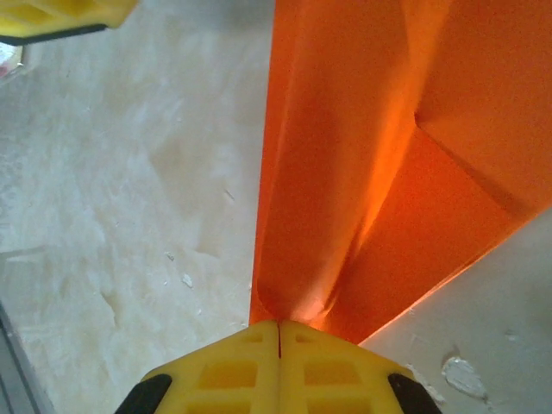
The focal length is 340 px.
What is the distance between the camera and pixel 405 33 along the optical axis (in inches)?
3.55

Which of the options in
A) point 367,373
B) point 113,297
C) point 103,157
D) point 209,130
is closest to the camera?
point 367,373

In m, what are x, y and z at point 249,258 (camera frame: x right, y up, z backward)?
(-0.009, -0.017, -0.120)

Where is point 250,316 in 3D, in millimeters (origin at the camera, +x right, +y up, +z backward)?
(-9, -35, -114)

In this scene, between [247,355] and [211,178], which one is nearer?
[247,355]

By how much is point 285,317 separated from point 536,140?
7.6 cm

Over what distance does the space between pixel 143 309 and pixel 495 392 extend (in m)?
0.14

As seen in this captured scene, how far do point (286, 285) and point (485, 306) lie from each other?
0.05 metres

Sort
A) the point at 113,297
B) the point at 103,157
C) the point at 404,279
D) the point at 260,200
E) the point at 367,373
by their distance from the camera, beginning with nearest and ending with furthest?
the point at 367,373, the point at 404,279, the point at 260,200, the point at 113,297, the point at 103,157

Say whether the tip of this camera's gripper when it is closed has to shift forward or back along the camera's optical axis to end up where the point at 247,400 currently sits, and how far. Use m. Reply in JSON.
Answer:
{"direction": "back", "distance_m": 0.036}

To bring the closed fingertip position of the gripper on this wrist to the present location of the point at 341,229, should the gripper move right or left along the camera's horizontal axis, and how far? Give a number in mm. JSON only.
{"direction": "right", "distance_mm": 18}

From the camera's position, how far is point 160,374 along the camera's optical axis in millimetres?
64

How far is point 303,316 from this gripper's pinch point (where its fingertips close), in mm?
10

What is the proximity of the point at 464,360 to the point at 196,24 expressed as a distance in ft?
0.55

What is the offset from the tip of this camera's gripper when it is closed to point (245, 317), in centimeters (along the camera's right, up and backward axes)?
(-1.1, -0.2, -2.4)

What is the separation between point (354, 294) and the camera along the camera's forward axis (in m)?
0.09

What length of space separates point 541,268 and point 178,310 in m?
0.12

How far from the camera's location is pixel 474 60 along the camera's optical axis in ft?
0.26

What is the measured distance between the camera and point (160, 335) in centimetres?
14.5

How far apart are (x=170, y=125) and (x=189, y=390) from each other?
0.13 meters

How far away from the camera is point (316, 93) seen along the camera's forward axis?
10.5cm

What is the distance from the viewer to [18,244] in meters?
0.28

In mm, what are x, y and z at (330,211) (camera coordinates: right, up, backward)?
(16, 0, -98)

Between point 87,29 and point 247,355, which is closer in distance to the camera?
point 247,355

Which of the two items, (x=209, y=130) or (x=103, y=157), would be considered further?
(x=103, y=157)

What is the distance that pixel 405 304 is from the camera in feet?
0.28

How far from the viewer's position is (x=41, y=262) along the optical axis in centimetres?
24.0
